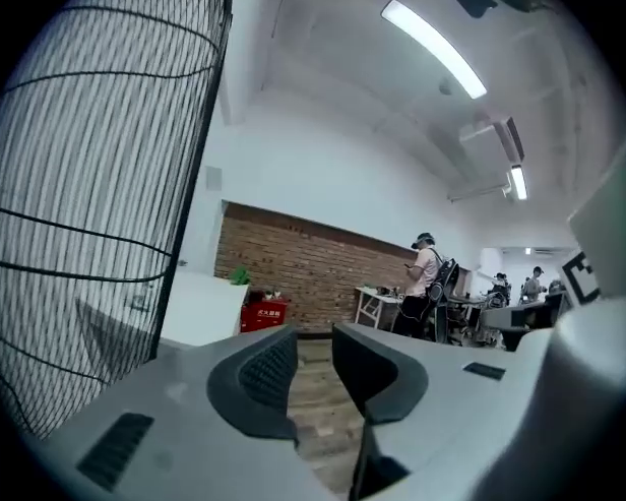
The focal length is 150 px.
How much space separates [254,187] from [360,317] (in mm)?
1897

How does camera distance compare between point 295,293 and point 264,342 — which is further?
point 295,293

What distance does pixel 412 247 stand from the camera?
5.559 ft

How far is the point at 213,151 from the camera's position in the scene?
3.520ft

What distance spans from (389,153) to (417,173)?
65.7 cm

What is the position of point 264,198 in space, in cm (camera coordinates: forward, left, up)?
(142.1, 46.9, 50.6)

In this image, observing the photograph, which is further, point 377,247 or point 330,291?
point 377,247

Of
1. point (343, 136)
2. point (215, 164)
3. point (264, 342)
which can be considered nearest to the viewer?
point (264, 342)

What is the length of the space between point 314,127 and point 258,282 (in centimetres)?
190.1

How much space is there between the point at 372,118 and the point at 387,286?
2.43 m

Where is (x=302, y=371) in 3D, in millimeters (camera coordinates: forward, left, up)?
(1199, 96, -1110)

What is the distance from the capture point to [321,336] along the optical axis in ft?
5.92

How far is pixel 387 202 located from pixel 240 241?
1891 millimetres

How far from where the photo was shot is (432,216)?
2.29m

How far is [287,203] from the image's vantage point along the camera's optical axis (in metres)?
1.50

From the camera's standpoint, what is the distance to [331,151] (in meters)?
1.64

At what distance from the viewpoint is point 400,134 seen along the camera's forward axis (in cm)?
182.5

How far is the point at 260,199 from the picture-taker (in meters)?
1.41

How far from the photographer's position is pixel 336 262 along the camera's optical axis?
1.85 meters

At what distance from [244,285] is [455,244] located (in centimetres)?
392.0

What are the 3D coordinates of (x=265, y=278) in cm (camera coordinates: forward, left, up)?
(158.9, 50.3, -30.4)

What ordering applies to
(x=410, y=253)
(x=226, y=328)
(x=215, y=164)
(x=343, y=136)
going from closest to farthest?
(x=226, y=328)
(x=215, y=164)
(x=343, y=136)
(x=410, y=253)

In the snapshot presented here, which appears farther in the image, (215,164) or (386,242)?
(386,242)
